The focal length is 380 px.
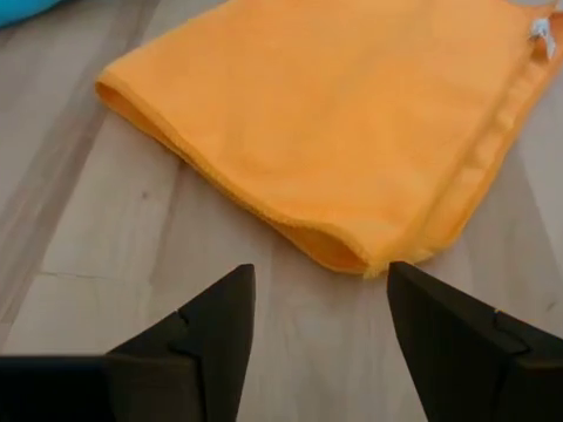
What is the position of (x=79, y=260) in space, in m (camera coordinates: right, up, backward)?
(-0.083, -0.021, -0.157)

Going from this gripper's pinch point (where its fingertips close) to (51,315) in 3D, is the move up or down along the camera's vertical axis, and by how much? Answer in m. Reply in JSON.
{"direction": "down", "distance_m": 0.020}

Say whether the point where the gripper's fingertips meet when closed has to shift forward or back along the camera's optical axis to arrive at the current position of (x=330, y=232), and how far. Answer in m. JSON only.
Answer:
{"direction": "forward", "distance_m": 0.046}

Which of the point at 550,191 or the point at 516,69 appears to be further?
the point at 516,69

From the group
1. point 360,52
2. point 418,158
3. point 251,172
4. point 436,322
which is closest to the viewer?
point 436,322

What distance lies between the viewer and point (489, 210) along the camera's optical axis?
198mm

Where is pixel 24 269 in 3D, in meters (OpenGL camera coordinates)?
(-0.103, -0.023, -0.152)

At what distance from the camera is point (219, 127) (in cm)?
19.5

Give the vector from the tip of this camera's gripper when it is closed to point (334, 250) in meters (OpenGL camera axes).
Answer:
(0.011, 0.003, -0.052)

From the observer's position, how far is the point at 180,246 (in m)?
0.17

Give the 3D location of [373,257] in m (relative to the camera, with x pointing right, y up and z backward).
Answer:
(0.037, -0.018, -0.151)

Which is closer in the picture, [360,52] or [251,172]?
[251,172]

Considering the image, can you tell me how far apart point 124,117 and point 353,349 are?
16.0 centimetres

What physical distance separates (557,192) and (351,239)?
14.1 cm

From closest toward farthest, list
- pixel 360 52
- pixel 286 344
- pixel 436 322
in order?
pixel 436 322
pixel 286 344
pixel 360 52

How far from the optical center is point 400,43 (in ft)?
0.86

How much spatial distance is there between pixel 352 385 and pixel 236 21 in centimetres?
21.7

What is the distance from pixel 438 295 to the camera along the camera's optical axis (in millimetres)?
82

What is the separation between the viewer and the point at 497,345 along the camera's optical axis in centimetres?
6.1

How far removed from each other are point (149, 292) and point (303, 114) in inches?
4.87

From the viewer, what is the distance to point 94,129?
0.637 feet

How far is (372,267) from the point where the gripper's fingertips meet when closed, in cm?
4.9

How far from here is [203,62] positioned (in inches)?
8.51

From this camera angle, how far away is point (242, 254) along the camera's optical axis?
0.17m

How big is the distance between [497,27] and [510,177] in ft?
0.47

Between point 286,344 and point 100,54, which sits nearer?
point 286,344

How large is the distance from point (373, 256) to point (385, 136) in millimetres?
88
